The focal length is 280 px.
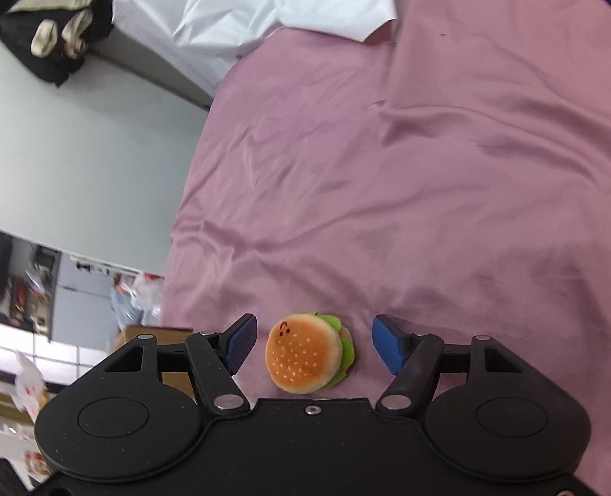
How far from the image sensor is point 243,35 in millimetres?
367

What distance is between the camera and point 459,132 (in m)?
0.14

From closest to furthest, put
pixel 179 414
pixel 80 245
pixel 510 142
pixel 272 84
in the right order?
pixel 179 414
pixel 510 142
pixel 272 84
pixel 80 245

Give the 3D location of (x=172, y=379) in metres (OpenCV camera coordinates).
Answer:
(-0.109, 0.099, 0.185)

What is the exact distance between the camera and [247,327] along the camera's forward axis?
12.3 centimetres

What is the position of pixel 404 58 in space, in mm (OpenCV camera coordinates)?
(68, -143, 167)

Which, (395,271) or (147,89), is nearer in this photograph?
(395,271)

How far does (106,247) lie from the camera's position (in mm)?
1015

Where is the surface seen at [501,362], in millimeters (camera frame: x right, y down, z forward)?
(60, 35, 71)

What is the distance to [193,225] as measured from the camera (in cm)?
35.2

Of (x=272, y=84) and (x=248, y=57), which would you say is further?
(x=248, y=57)

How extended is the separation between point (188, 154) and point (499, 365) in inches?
59.36

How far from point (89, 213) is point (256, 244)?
46.01 inches

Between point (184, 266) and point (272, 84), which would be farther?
point (184, 266)

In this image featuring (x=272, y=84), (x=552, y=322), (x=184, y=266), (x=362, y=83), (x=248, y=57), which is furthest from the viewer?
(x=248, y=57)

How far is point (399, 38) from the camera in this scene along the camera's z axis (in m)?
0.17

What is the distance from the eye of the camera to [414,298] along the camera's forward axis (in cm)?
13.8

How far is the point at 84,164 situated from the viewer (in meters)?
0.90

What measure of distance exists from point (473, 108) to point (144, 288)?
4.579ft

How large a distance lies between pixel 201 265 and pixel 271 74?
256 mm

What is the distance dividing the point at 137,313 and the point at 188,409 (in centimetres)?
208.5

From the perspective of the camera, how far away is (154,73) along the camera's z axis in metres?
1.04

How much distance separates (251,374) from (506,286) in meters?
0.20
